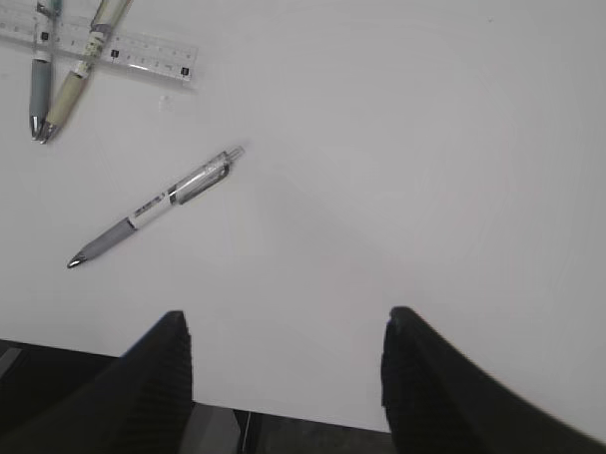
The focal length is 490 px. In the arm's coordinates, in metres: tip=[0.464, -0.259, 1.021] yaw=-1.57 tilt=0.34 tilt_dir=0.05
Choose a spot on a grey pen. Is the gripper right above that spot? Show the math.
Grey pen: pixel (214, 172)
Spot straight below the gripper: (283, 227)
Gap right in the image ≈ -0.049 m
Gap up in the image ≈ 0.040 m
Image right, in the arm's axes = (cos(yaw), sin(yaw)) = (cos(-1.57), sin(-1.57)) = (0.001, -1.000)
Image up, in the arm's axes = (-sin(yaw), cos(yaw)) = (1.000, 0.001)
Move = gap right · image right + gap up · image up = -0.049 · (0.001, -1.000) + 0.040 · (1.000, 0.001) = (0.040, 0.049) m
Goal = tip + move = (0.464, -0.259) + (0.040, 0.049) = (0.504, -0.210) m
Length of the move = √(0.040² + 0.049²) = 0.063 m
Lined up (within 0.02 m)? 0.063 ≥ 0.02, so no
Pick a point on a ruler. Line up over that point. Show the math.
Ruler: pixel (5, 20)
Spot straight below the gripper: (283, 227)
Gap right in the image ≈ -0.193 m
Gap up in the image ≈ 0.144 m
Image right, in the arm's axes = (cos(yaw), sin(yaw)) = (cos(-1.57), sin(-1.57)) = (0.001, -1.000)
Image up, in the arm's axes = (-sin(yaw), cos(yaw)) = (1.000, 0.001)
Move = gap right · image right + gap up · image up = -0.193 · (0.001, -1.000) + 0.144 · (1.000, 0.001) = (0.144, 0.193) m
Goal = tip + move = (0.464, -0.259) + (0.144, 0.193) = (0.608, -0.066) m
Length of the move = √(0.144² + 0.193²) = 0.241 m
Lined up already (within 0.02 m)? 0.241 ≥ 0.02, so no
